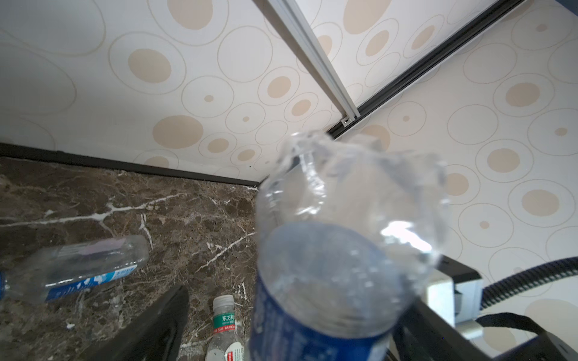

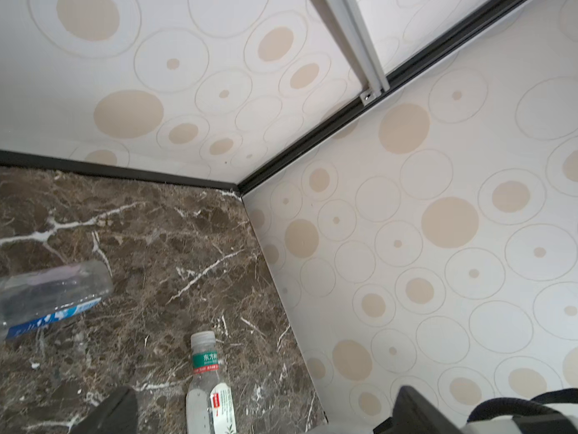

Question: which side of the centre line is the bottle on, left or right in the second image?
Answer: left

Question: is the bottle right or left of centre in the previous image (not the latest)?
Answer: left

